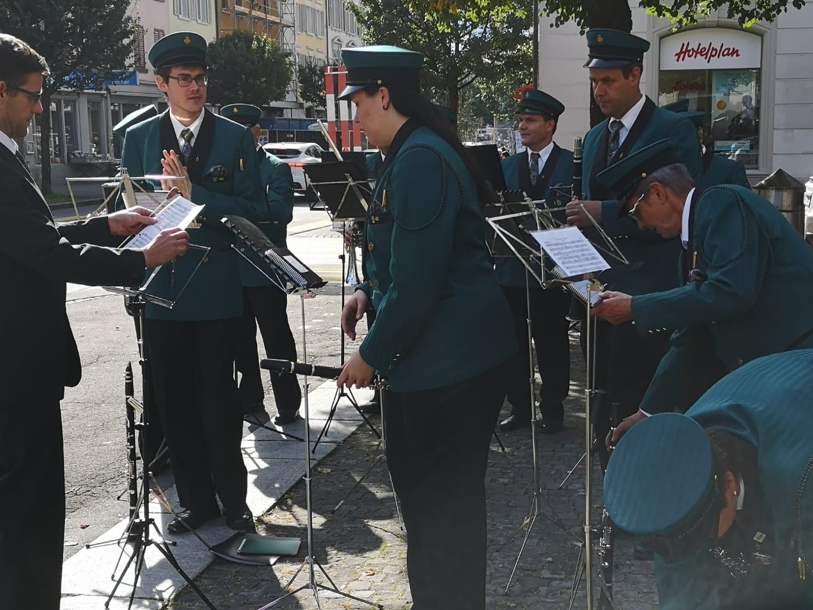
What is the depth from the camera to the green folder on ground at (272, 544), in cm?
585.9
